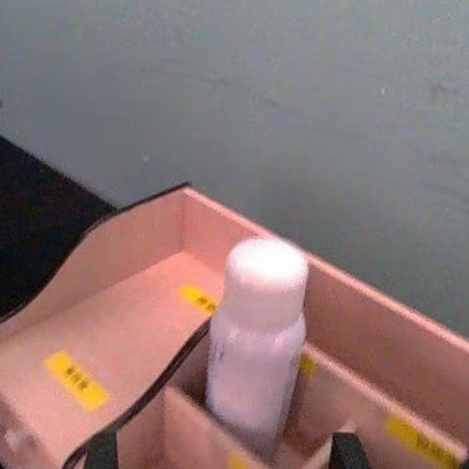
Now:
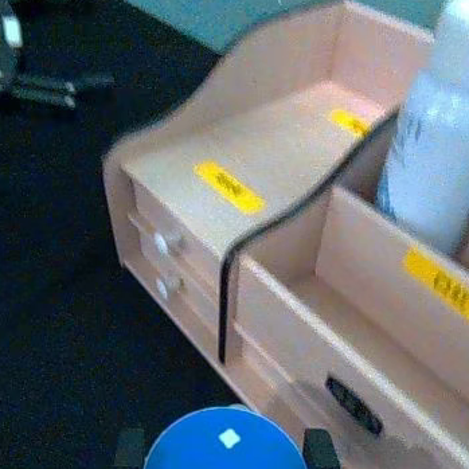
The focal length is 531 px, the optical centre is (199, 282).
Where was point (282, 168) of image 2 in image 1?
[130, 355]
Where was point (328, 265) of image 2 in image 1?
[173, 451]
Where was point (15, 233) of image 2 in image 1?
out of view
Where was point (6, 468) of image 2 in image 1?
out of view
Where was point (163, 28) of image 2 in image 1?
[46, 173]
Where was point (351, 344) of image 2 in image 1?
out of view
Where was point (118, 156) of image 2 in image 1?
out of view
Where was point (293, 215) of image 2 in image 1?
[128, 420]
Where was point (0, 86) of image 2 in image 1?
out of view
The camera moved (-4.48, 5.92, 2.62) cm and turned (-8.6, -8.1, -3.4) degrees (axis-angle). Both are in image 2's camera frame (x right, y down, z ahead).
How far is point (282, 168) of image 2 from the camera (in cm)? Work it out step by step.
Match in image 1: (130, 355)
Lens distortion: small
Corrected for the turn = (130, 355) rotated by (8.6, 8.1, 3.4) degrees = (204, 273)
Shift in y = 273 - 168 = 105 px
Pixels from centre = 273 - 282 = -9 px
Depth = (focal length * move down - pixels from centre * move ahead) / shift = (531 * 5.92 - (-9) * 2.62) / 105 = (3143.52 - (-23.58)) / 105 = 3167.1 / 105 = 30.2 cm
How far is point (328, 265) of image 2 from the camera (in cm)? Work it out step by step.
Match in image 1: (173, 451)
Lens distortion: small
Corrected for the turn = (173, 451) rotated by (8.6, 8.1, 3.4) degrees = (241, 367)
Shift in y = 367 - 265 = 102 px
Pixels from centre = 367 - 282 = 85 px
Depth = (focal length * move down - pixels from centre * move ahead) / shift = (531 * 5.92 - 85 * 2.62) / 102 = (3143.52 - 222.7) / 102 = 2920.82 / 102 = 28.6 cm
